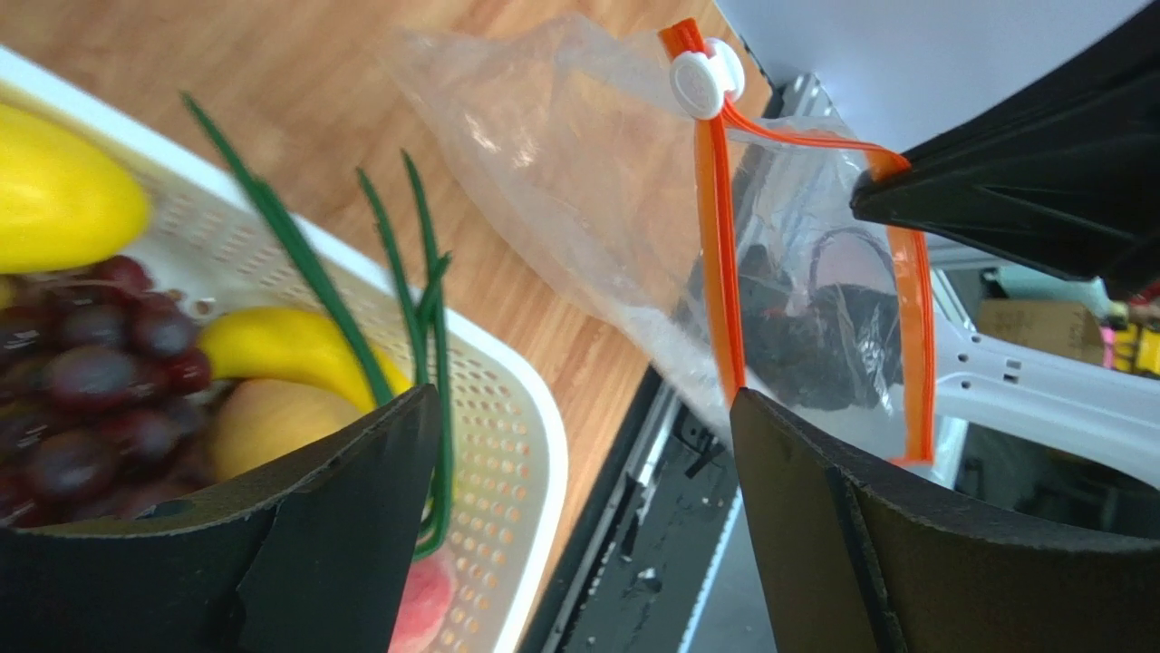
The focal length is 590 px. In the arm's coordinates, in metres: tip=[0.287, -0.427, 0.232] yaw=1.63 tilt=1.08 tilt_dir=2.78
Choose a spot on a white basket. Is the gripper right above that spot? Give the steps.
White basket: pixel (207, 248)
Spot straight below the gripper: (344, 381)
Gap right in the picture: about -0.071 m
Gap up in the picture: about 0.060 m
Picture right, in the arm's axes = (cos(yaw), sin(yaw)) = (cos(1.63), sin(1.63)) = (-0.059, 0.998)
Picture up, in the arm's axes = (-sin(yaw), cos(yaw)) = (-0.998, -0.059)
Move = gap right * picture right + gap up * picture up = -0.071 * (-0.059, 0.998) + 0.060 * (-0.998, -0.059) = (-0.056, -0.074) m
Goal = tip + move = (0.287, -0.427) + (-0.056, -0.074) = (0.231, -0.501) m
Length of the move = sqrt((-0.056)^2 + (-0.074)^2) = 0.093 m
Lined up (within 0.02 m)? 0.093 >= 0.02, so no
